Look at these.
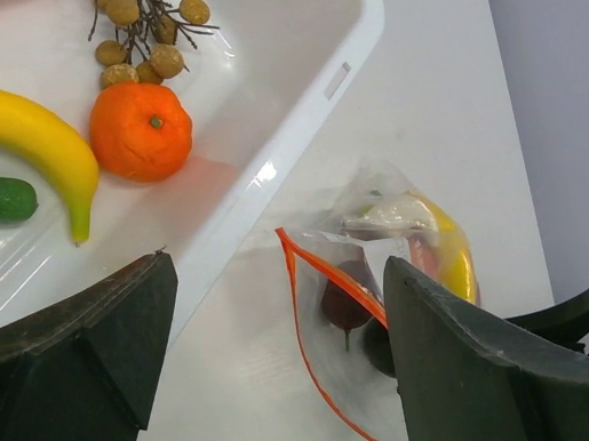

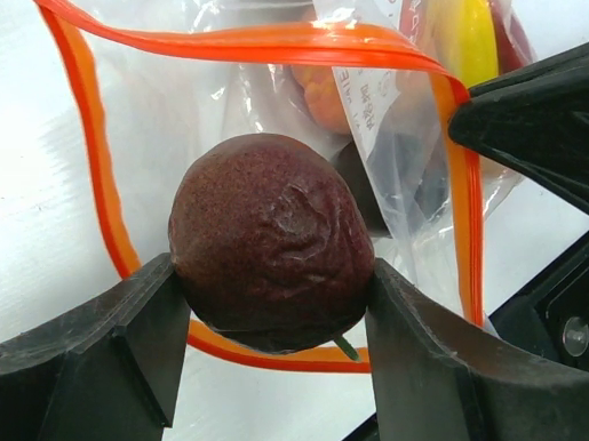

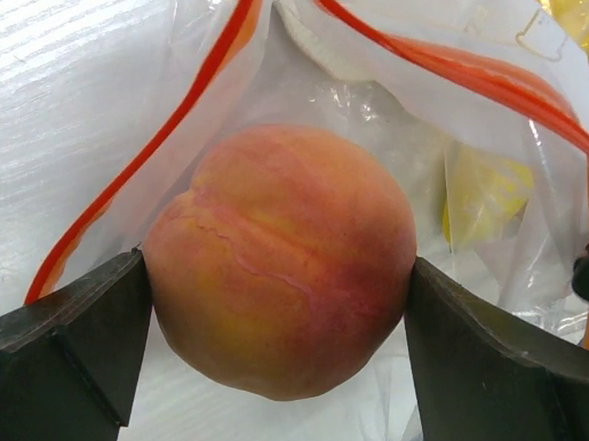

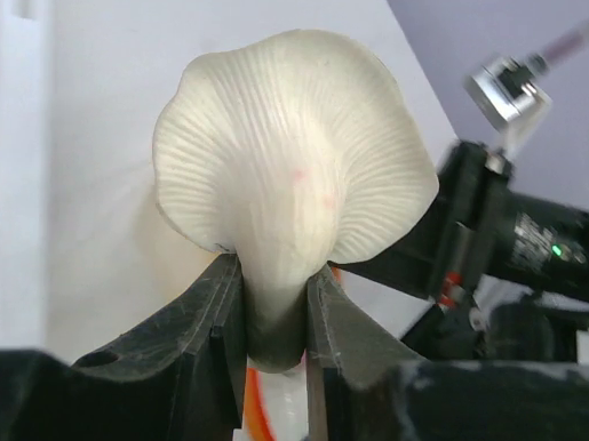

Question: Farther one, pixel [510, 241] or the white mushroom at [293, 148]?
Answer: Pixel [510, 241].

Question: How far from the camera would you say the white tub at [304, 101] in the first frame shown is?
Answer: 0.306 m.

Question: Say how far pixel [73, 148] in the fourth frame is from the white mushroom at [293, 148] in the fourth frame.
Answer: 0.297 m.

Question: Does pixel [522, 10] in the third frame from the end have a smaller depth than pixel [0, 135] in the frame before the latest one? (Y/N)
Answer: N.

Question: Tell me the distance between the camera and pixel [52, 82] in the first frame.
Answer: 0.349 m.

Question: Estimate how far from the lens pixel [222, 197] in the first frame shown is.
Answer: 0.260 m.

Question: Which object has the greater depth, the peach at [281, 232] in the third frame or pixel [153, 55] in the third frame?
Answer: Pixel [153, 55] in the third frame.

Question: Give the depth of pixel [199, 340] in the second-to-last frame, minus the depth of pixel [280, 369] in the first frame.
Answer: -0.313 m.

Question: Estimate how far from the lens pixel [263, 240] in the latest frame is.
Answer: 0.125 m.

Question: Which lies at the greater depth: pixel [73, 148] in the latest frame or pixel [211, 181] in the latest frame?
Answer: Pixel [73, 148] in the latest frame.

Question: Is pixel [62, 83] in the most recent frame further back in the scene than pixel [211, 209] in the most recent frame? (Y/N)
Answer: Y.

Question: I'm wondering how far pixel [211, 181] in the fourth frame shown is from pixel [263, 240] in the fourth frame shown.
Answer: 0.022 m.

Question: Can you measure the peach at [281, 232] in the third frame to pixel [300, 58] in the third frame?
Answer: 0.081 m.

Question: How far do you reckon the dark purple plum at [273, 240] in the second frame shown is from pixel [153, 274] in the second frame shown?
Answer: 0.031 m.

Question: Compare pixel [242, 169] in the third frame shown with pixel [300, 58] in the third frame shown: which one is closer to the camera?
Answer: Pixel [242, 169] in the third frame shown.

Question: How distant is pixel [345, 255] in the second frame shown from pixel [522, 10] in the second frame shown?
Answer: 0.343 m.

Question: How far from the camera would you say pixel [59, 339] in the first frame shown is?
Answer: 0.082 m.

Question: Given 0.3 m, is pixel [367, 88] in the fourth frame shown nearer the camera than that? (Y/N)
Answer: Y.

